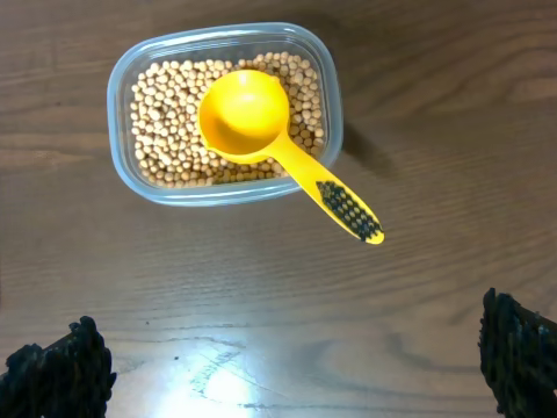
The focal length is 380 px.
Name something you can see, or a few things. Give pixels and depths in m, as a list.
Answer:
- scoop (245, 113): 0.268 m
- tub (120, 105): 0.265 m

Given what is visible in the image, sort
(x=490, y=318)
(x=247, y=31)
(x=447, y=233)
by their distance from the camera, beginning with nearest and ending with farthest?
(x=490, y=318), (x=247, y=31), (x=447, y=233)

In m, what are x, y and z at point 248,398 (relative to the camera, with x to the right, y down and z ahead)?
(-0.025, 0.161, 0.319)

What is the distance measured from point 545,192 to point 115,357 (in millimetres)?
394

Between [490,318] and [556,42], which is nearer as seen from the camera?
[490,318]

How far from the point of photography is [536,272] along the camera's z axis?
0.31m

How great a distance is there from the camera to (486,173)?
1.036ft

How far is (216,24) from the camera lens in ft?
1.09

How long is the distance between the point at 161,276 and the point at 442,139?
10.57 inches

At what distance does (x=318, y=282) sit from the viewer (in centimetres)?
32.0

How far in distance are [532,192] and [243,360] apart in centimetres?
28.3

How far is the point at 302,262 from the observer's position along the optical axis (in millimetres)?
321

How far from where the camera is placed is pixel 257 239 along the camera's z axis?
32.4cm

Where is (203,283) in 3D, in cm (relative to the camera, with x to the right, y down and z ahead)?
(-6.4, 6.4, 32.5)

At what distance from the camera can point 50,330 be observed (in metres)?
0.33

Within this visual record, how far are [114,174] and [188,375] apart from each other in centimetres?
18.7

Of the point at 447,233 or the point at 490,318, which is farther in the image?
the point at 447,233

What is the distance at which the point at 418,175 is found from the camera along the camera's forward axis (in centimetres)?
31.9
